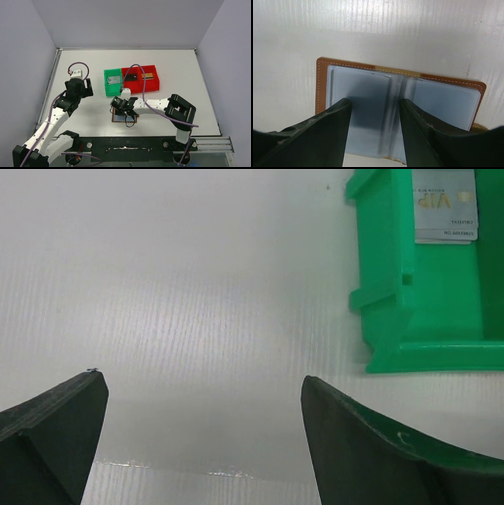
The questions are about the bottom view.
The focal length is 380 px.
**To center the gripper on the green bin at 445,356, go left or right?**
right

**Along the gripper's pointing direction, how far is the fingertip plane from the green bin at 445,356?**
about 3.0 in

